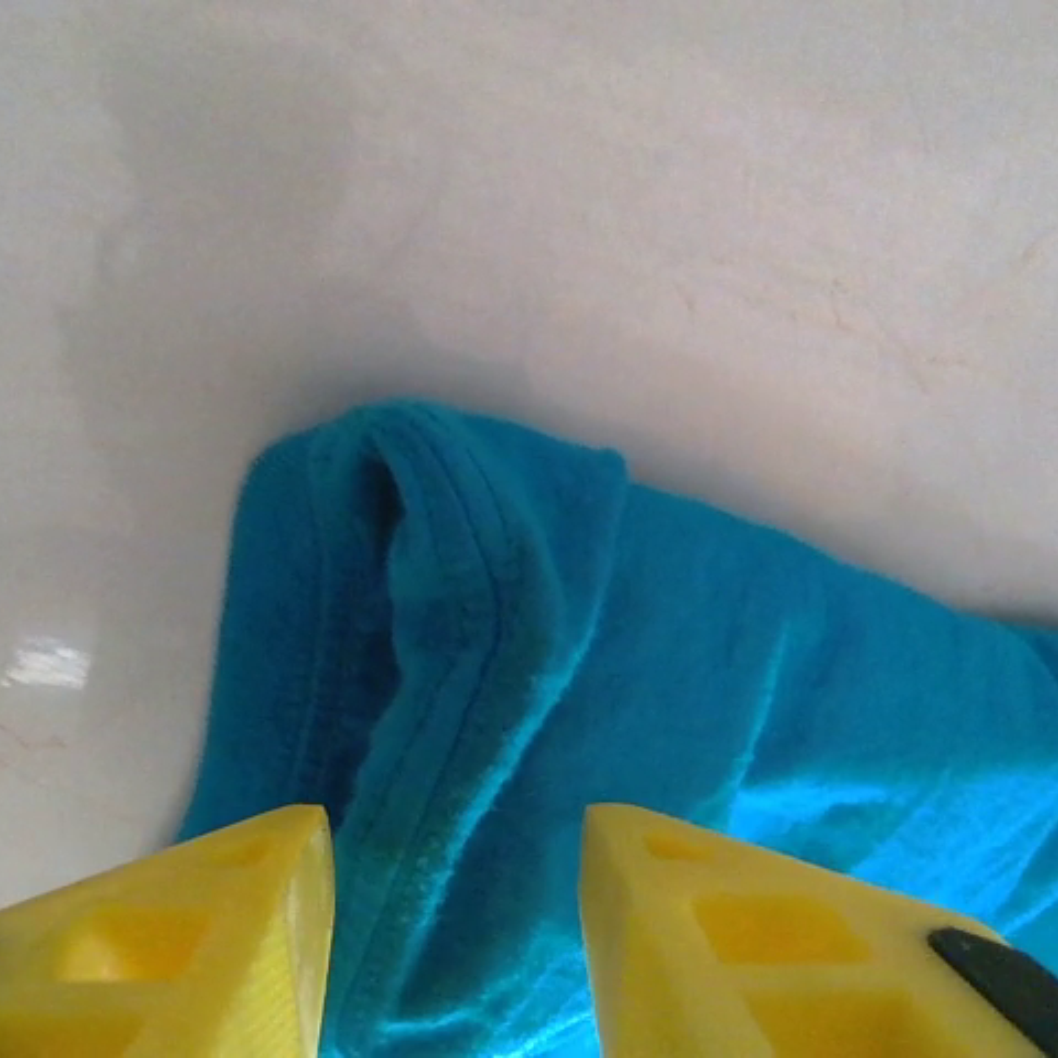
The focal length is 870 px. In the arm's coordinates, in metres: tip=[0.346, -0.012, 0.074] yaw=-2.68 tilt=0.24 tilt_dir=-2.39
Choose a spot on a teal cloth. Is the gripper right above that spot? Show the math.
Teal cloth: at (488, 638)
Spot straight below the gripper: (453, 841)
Offset right in the picture ≈ 0.006 m
Offset up in the picture ≈ 0.021 m
Picture right, in the arm's axes = (cos(yaw), sin(yaw)) = (cos(-2.68), sin(-2.68)) = (-0.895, -0.445)
Picture up, in the arm's axes = (-sin(yaw), cos(yaw)) = (0.445, -0.895)
Move = offset right × picture right + offset up × picture up = 0.006 × (-0.895, -0.445) + 0.021 × (0.445, -0.895) = (0.004, -0.021) m
New position = tip + move = (0.346, -0.012) + (0.004, -0.021) = (0.350, -0.033) m
Distance to move = √(0.004² + (-0.021)²) = 0.021 m
Lined up (within 0.02 m)? 0.021 ≥ 0.02, so no
